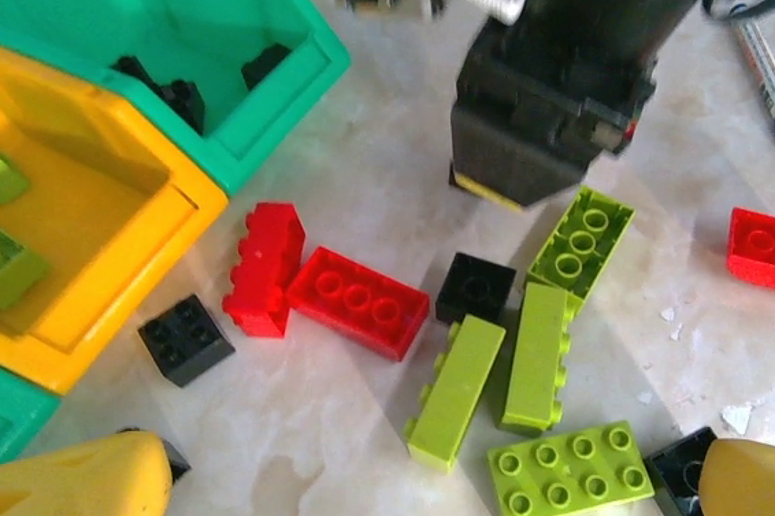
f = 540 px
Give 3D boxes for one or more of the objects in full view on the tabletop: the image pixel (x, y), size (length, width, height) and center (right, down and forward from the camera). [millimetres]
red toy brick: [270, 253], [65, 25, 31], [-60, 9, 282] mm

